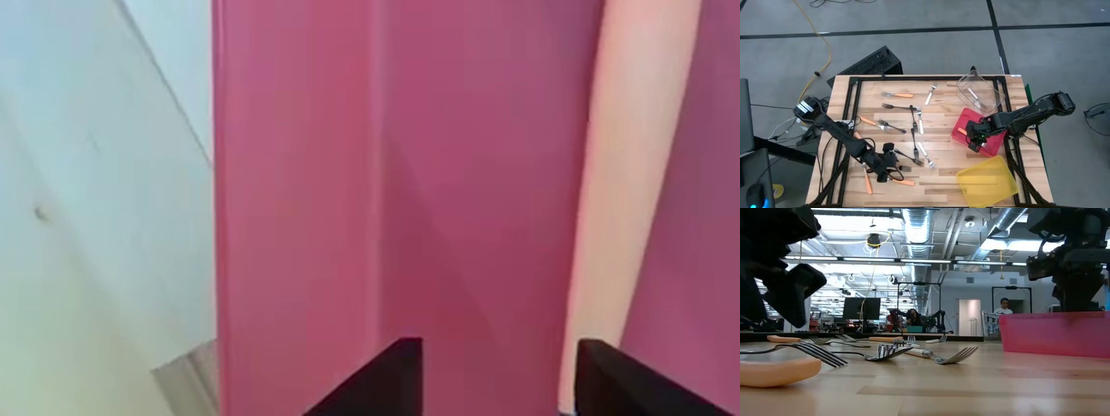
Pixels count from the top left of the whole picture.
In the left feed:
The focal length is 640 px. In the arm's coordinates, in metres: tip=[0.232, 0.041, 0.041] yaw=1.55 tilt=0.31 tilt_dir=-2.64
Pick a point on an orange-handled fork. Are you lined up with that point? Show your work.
Orange-handled fork: at (619, 197)
Where the gripper would land: (514, 318)
Error right in the image ≈ 0.022 m
Error up in the image ≈ 0.029 m
Image right, in the arm's axes = (cos(yaw), sin(yaw)) = (cos(1.55), sin(1.55)) = (0.021, 1.000)
Image up, in the arm's axes = (-sin(yaw), cos(yaw)) = (-1.000, 0.021)
Move = error right · image right + error up · image up = 0.022 · (0.021, 1.000) + 0.029 · (-1.000, 0.021) = (-0.029, 0.023) m
New position = tip + move = (0.232, 0.041) + (-0.029, 0.023) = (0.203, 0.064) m
Distance to move = √((-0.029)² + 0.023²) = 0.037 m
Lined up (within 0.02 m)? 0.037 ≥ 0.02, so no
